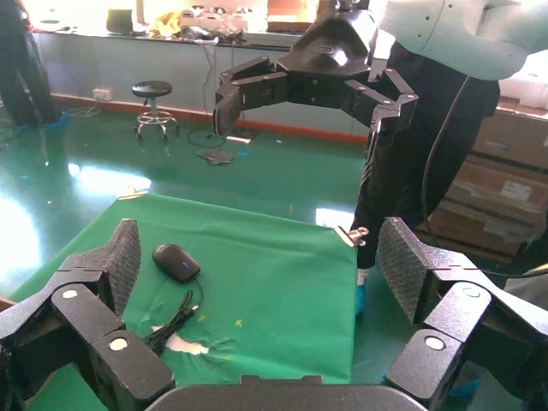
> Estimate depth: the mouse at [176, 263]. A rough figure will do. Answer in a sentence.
The image puts the mouse at [176, 263] at a depth of 723 mm.
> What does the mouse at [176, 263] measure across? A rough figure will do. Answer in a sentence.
A grasp on the mouse at [176, 263] requires a jaw opening of about 60 mm.
